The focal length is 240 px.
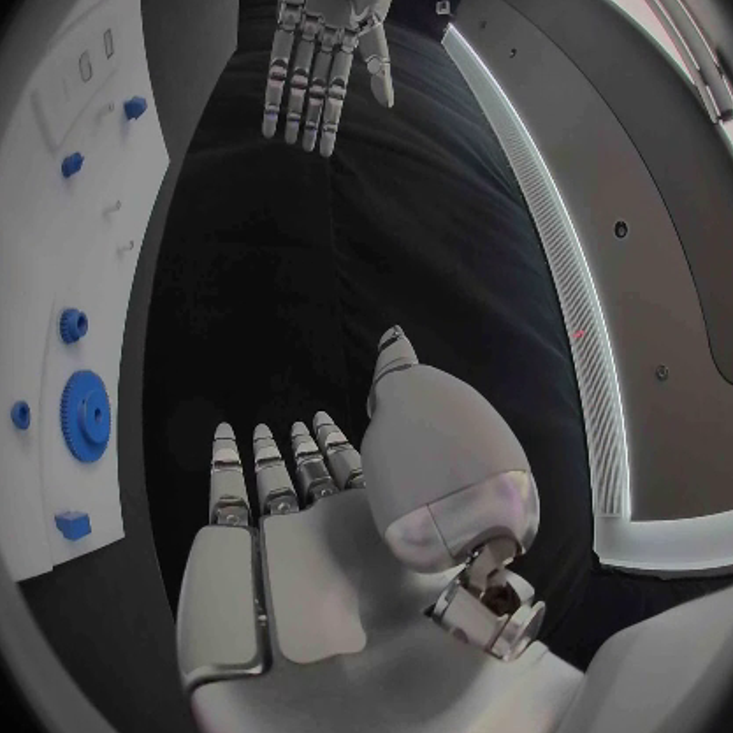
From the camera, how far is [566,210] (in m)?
0.863

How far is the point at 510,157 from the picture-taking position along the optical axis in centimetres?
108.6

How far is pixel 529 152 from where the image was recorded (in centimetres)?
98.4

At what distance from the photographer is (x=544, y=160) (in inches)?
36.70

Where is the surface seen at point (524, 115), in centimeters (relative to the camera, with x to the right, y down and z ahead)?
(104.2, -133.5, 98.9)

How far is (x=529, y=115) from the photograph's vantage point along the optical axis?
3.140ft

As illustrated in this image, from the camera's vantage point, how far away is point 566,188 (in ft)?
2.789

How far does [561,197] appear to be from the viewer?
0.875m

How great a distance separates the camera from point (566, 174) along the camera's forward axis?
84.1 cm

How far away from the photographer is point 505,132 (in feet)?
3.624
